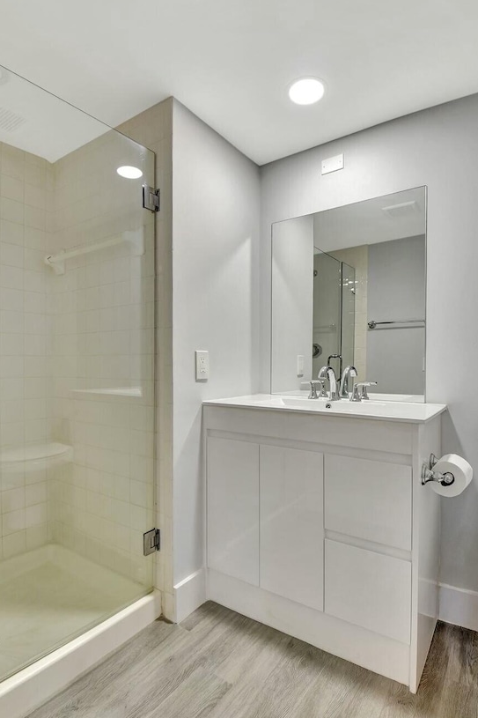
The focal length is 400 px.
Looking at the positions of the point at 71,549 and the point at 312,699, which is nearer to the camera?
the point at 312,699

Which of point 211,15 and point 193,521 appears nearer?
point 211,15

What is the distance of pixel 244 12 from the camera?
51.0 inches

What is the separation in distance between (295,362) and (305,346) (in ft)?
0.35

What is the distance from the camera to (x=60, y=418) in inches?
60.7

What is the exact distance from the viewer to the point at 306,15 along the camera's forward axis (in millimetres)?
1298

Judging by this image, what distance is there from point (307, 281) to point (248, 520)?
125cm

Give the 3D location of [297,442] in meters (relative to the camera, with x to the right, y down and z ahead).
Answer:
(0.23, 0.33, 1.53)

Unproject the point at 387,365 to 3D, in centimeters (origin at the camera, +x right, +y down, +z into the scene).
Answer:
(70, 3, 183)

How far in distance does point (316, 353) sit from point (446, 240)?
2.57ft

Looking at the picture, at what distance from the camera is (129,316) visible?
1705 mm

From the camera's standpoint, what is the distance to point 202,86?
64.4 inches

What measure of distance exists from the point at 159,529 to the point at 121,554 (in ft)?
0.58

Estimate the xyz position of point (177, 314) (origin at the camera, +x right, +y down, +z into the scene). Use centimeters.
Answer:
(-26, -19, 170)

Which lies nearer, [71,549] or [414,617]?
[414,617]

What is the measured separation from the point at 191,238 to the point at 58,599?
156 cm

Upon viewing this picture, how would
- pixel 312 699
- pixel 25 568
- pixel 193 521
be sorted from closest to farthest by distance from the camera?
pixel 312 699, pixel 25 568, pixel 193 521

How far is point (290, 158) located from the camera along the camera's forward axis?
2154 millimetres

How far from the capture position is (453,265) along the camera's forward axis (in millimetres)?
1665

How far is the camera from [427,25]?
1.32 metres

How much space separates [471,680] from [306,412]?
3.54ft

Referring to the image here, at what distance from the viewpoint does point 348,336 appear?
1956mm

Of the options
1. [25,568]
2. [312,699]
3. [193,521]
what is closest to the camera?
[312,699]
